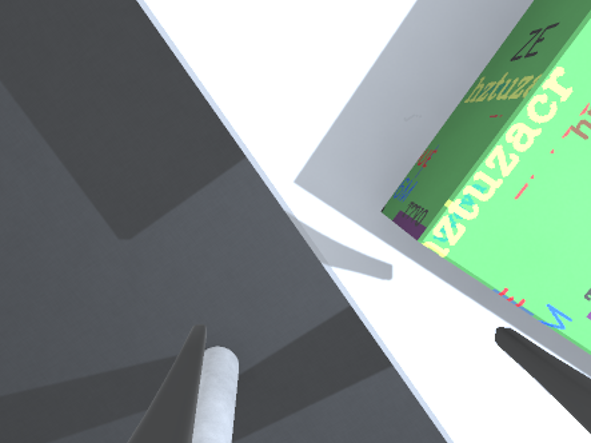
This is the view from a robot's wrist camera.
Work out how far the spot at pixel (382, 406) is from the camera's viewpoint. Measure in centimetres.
That's 115.6 centimetres.
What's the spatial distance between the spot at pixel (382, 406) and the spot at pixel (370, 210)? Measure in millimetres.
Around 1079 millimetres, point to point.
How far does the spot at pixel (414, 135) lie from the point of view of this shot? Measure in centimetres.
Its depth is about 16.3 centimetres.
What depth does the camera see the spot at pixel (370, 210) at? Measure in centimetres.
Somewhere near 16.6 centimetres.
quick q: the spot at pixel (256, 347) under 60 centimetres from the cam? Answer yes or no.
No
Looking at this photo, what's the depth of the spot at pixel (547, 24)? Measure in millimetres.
136 millimetres from the camera.
